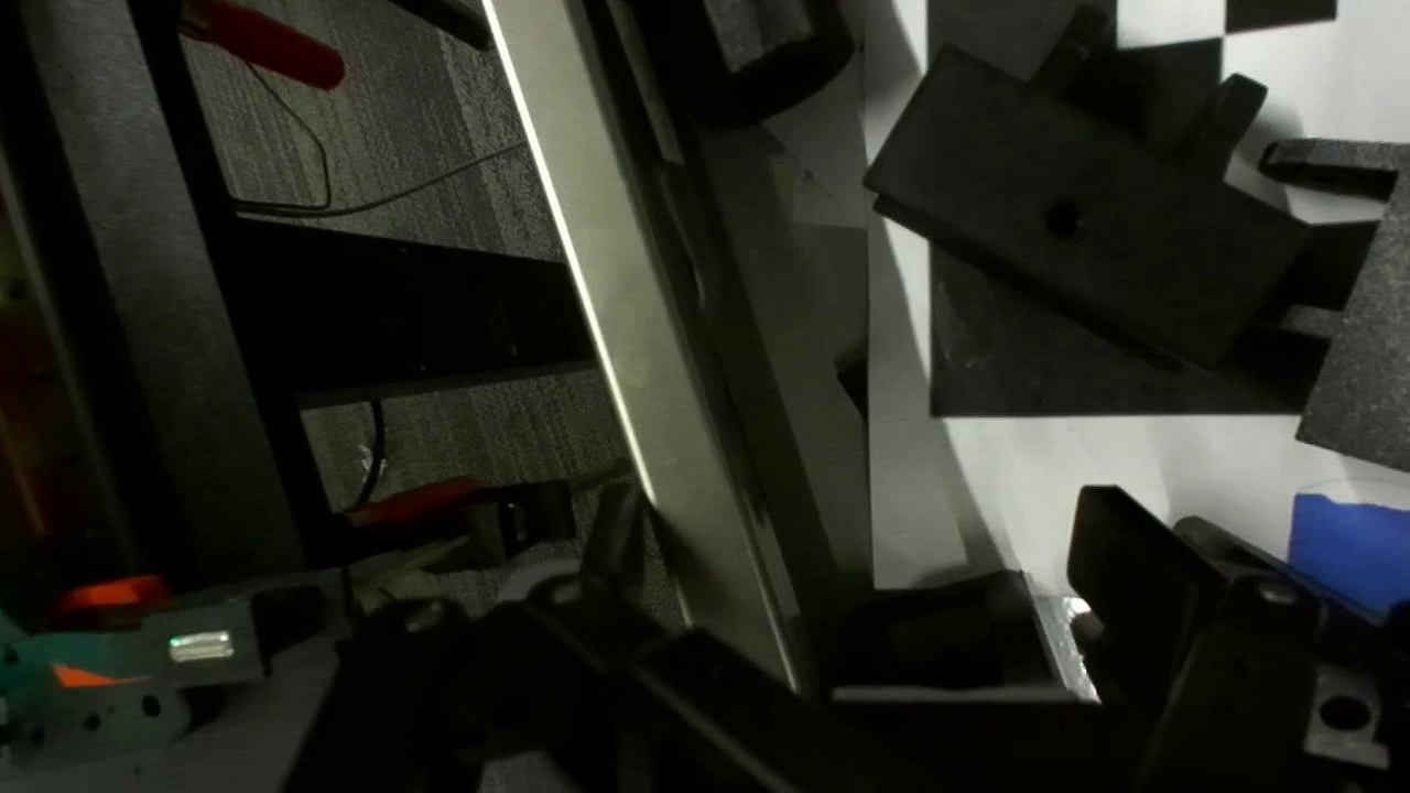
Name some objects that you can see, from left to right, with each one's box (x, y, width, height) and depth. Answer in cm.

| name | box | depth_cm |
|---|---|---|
| gray metal part | [19, 0, 284, 580] | 23.8 |
| orange plastic part | [52, 663, 92, 25] | 23.3 |
| orange plastic part | [54, 575, 117, 40] | 22.7 |
| black cylinder | [631, 0, 223, 127] | 17.1 |
| black rectangular block | [866, 47, 440, 320] | 15.5 |
| blue paper piece | [1289, 495, 121, 121] | 17.9 |

